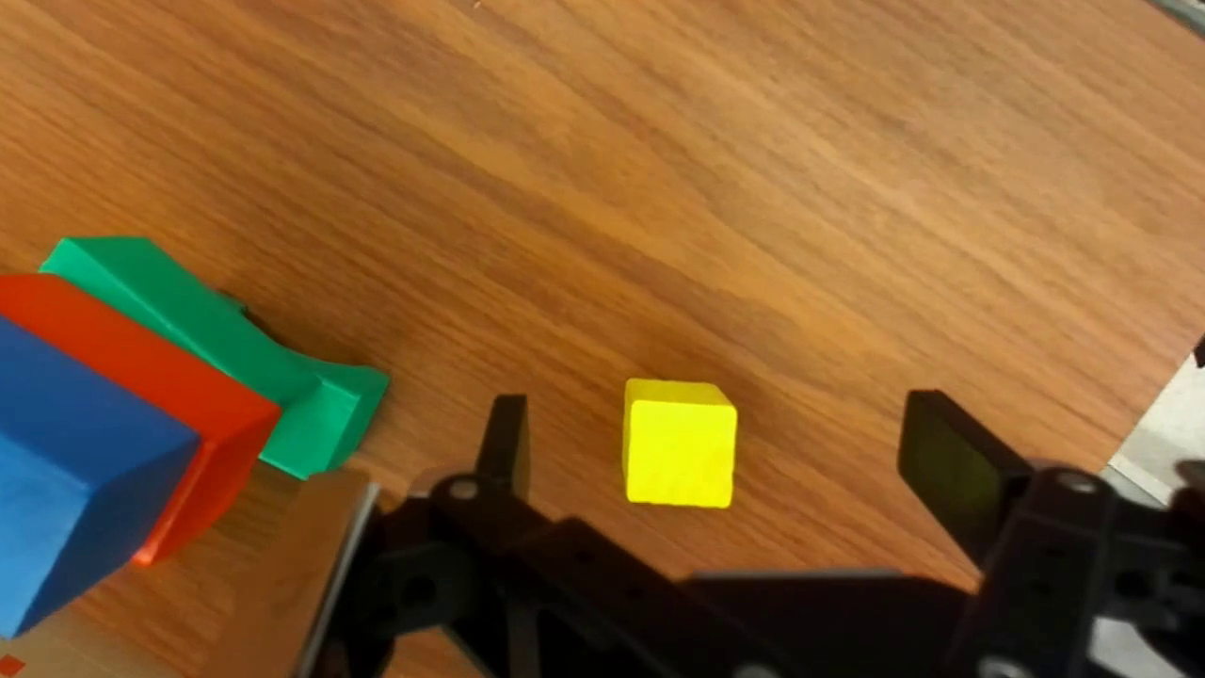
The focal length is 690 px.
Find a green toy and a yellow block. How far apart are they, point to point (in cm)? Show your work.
Green toy: at (328, 394), depth ≈ 19.3 cm
Yellow block: at (680, 415), depth ≈ 19.1 cm
Offset in the image plane ≈ 9.8 cm
Depth offset = 19.3 − 19.1 = 0.2 cm
Total distance = √(offset in the image plane² + depth offset²) = √(9.8² + 0.2²) = 9.8 cm
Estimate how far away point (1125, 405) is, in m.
0.218
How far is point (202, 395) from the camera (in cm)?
14.6
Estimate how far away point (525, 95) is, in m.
0.206
